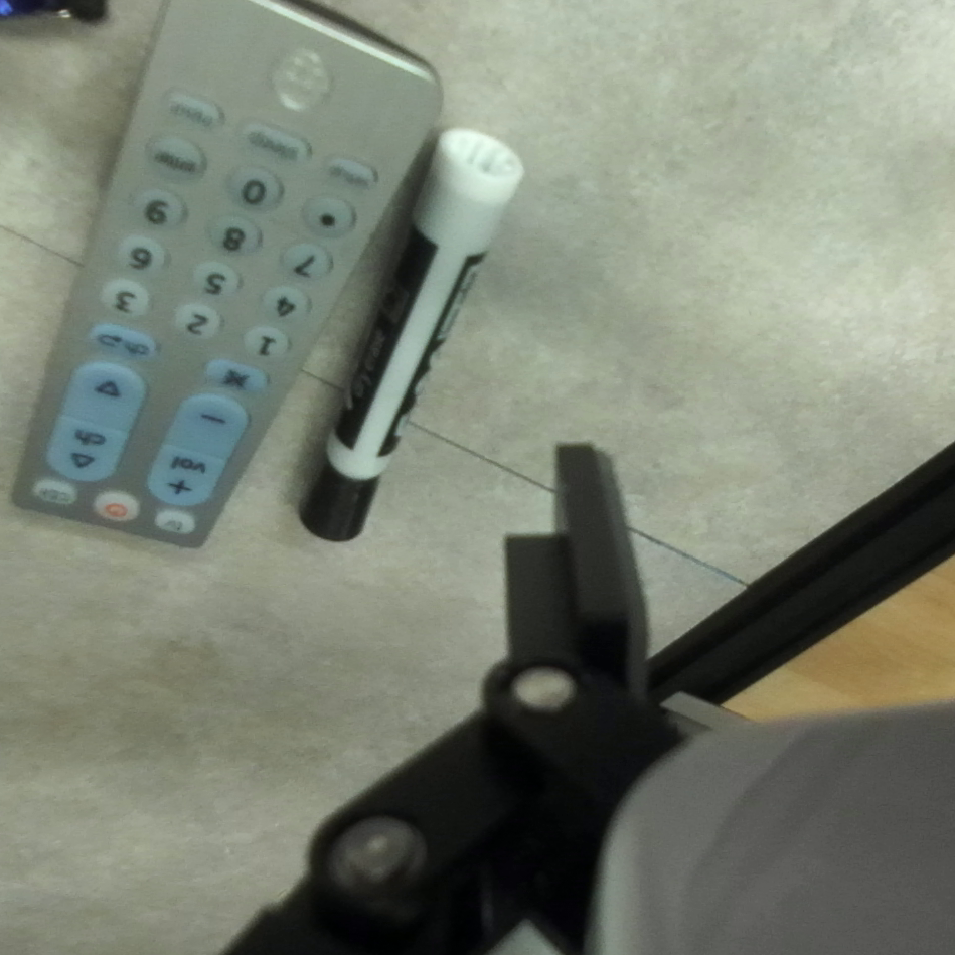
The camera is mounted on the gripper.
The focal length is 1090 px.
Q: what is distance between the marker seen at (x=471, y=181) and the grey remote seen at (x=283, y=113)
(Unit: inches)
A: About 1.6 in.
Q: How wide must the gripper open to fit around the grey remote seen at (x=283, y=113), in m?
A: About 0.047 m.
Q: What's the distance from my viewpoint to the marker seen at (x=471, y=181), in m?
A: About 0.216 m.
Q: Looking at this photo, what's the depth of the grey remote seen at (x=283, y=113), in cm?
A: About 19.0 cm.
